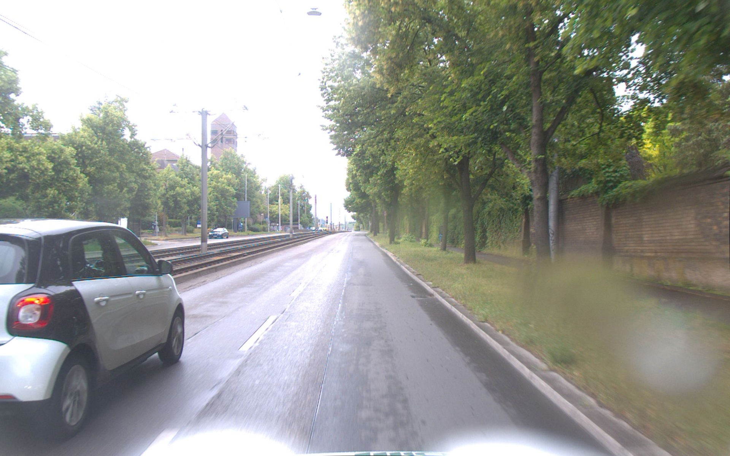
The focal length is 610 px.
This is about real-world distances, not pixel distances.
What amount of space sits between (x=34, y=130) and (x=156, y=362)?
116 ft

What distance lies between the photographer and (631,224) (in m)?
17.2

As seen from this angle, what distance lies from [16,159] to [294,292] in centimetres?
2573

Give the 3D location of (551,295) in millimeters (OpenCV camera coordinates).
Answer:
(3366, 1259, 11482)

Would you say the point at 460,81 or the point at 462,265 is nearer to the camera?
the point at 460,81

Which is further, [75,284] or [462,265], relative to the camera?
[462,265]

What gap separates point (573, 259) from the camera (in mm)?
21577

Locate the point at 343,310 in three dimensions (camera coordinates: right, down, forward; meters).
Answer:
(-0.50, 1.48, 11.10)

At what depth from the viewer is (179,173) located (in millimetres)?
79457

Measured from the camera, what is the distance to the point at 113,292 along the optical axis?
5089mm

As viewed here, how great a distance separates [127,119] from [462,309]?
150ft

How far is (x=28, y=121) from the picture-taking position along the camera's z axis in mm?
35352

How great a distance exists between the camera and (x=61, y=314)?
419 centimetres

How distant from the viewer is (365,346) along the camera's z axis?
7.69 m

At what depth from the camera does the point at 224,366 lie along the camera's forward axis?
6.55 meters

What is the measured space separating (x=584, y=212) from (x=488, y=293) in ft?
34.0

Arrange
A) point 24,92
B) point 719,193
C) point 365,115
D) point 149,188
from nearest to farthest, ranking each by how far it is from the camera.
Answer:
point 719,193 < point 365,115 < point 24,92 < point 149,188

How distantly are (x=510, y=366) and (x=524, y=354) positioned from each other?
21 centimetres

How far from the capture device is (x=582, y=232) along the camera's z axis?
20.8 meters

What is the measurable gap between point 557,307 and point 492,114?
252 inches

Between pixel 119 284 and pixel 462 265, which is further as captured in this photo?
pixel 462 265

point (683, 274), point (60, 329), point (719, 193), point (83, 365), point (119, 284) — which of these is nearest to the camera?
point (60, 329)

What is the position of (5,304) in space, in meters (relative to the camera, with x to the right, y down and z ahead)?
(-2.16, 0.45, 3.63)
